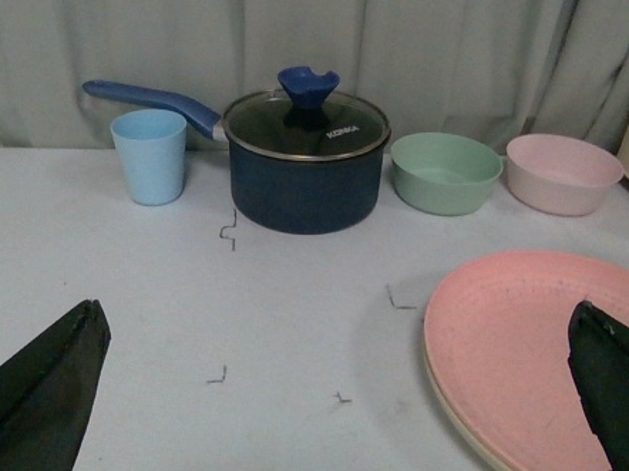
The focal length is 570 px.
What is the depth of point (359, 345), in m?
0.437
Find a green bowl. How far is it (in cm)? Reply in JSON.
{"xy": [456, 164], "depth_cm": 65.9}
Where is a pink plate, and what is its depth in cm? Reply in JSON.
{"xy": [497, 316], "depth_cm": 44.8}
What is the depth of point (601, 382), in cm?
9.1
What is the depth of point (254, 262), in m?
0.523
